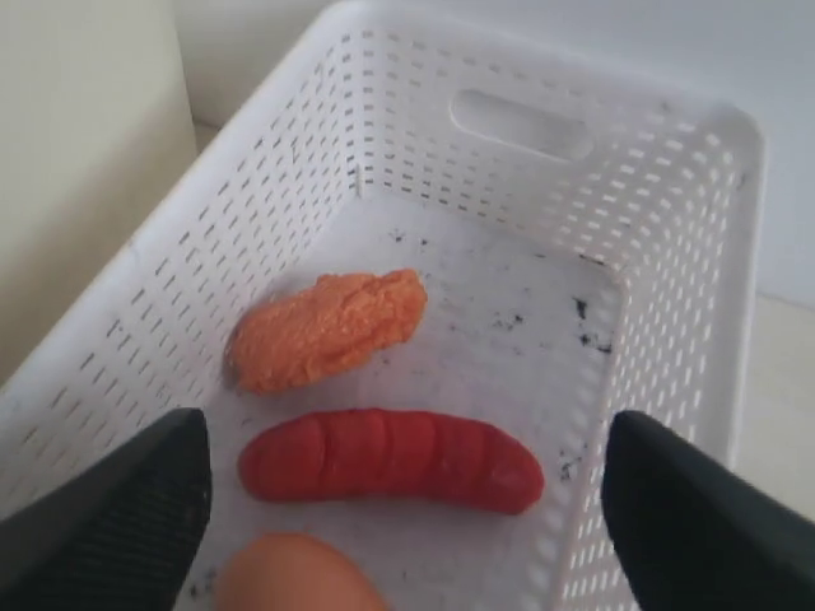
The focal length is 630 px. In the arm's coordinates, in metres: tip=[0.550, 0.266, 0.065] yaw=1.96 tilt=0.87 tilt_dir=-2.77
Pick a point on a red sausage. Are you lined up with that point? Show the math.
Red sausage: pixel (389, 460)
Where the gripper would land if lowered vertically: (395, 528)
Error right in the image ≈ -0.003 m
Error up in the image ≈ 0.015 m
Image right, in the arm's axes = (cos(yaw), sin(yaw)) = (cos(1.96), sin(1.96)) = (-0.379, 0.925)
Image up, in the arm's axes = (-sin(yaw), cos(yaw)) = (-0.925, -0.379)
Move = error right × image right + error up × image up = -0.003 × (-0.379, 0.925) + 0.015 × (-0.925, -0.379) = (-0.013, -0.008) m
Goal = tip + move = (0.550, 0.266) + (-0.013, -0.008) = (0.537, 0.258) m
Length of the move = √((-0.013)² + (-0.008)²) = 0.015 m
Lined up (within 0.02 m)? 0.015 < 0.02, so yes
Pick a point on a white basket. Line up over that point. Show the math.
White basket: pixel (662, 255)
Where the gripper would land if lowered vertically: (395, 528)
Error right in the image ≈ 0.094 m
Error up in the image ≈ 0.091 m
Image right, in the arm's axes = (cos(yaw), sin(yaw)) = (cos(1.96), sin(1.96)) = (-0.379, 0.925)
Image up, in the arm's axes = (-sin(yaw), cos(yaw)) = (-0.925, -0.379)
Move = error right × image right + error up × image up = 0.094 × (-0.379, 0.925) + 0.091 × (-0.925, -0.379) = (-0.120, 0.052) m
Goal = tip + move = (0.550, 0.266) + (-0.120, 0.052) = (0.430, 0.318) m
Length of the move = √((-0.120)² + 0.052²) = 0.131 m
Already lined up (within 0.02 m)? 0.131 ≥ 0.02, so no
